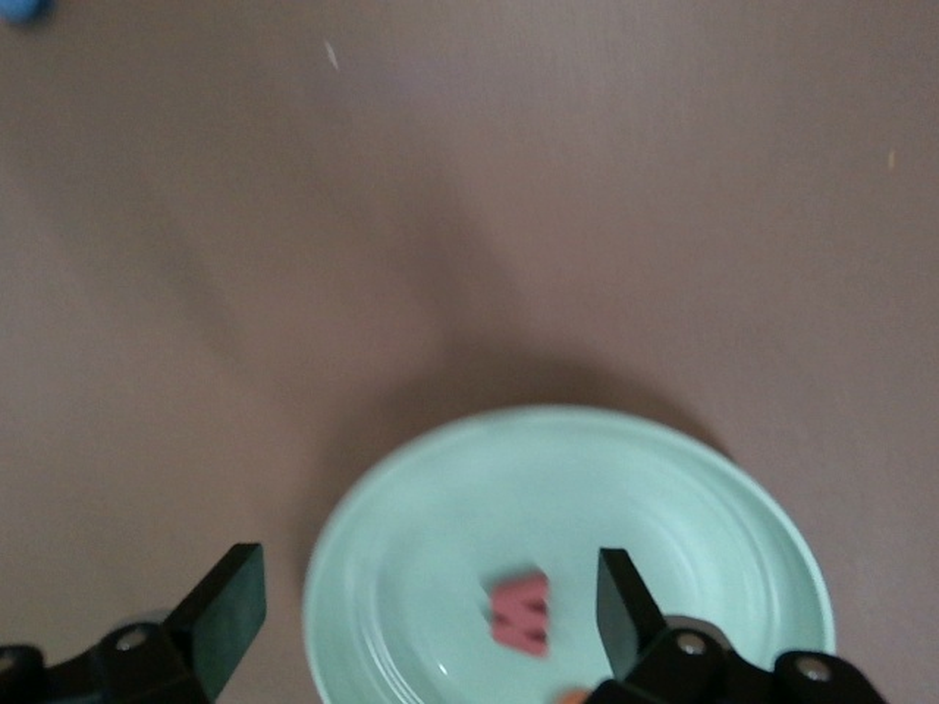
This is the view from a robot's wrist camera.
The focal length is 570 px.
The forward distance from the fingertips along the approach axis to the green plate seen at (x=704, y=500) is 49 mm.
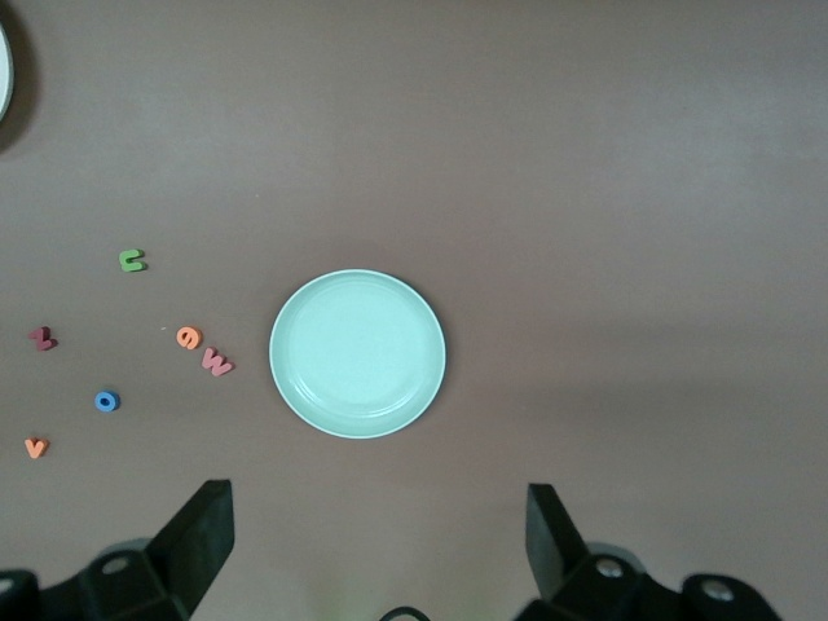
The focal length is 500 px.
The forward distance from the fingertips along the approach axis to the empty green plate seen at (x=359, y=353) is 419 mm.
